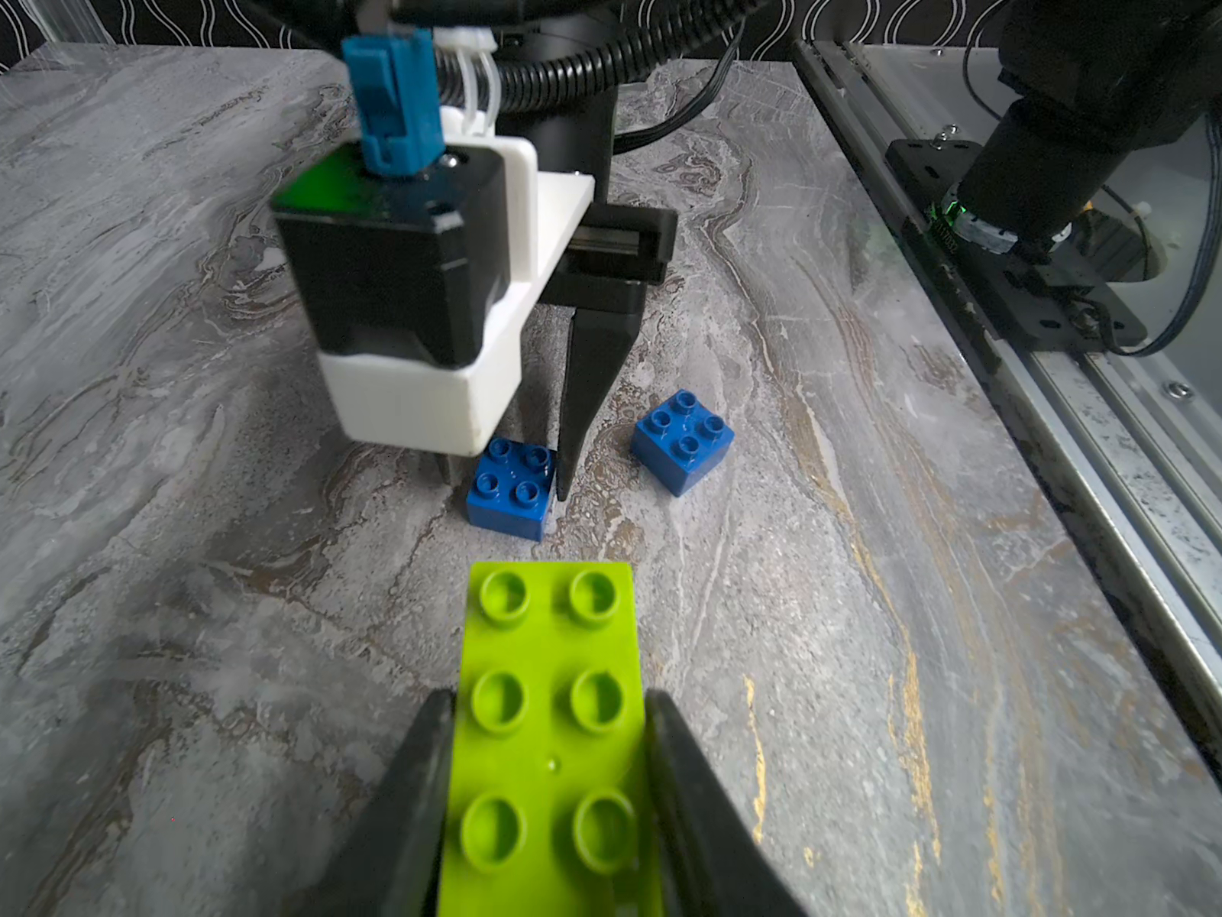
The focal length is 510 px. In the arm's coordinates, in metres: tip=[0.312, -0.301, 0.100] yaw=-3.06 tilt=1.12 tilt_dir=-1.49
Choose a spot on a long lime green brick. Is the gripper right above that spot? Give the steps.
Long lime green brick: at (547, 829)
Spot straight below the gripper: (556, 723)
Error right in the picture ≈ -0.001 m
Error up in the picture ≈ -0.015 m
Picture right, in the arm's axes = (cos(yaw), sin(yaw)) = (cos(-3.06), sin(-3.06)) = (-0.997, -0.082)
Picture up, in the arm's axes = (-sin(yaw), cos(yaw)) = (0.082, -0.997)
Move = error right × picture right + error up × picture up = -0.001 × (-0.997, -0.082) + (-0.015) × (0.082, -0.997) = (0.000, 0.015) m
New position = tip + move = (0.312, -0.301) + (0.000, 0.015) = (0.312, -0.286) m
Length of the move = √(0.000² + 0.015²) = 0.015 m
Lined up (within 0.02 m)? 0.015 < 0.02, so yes
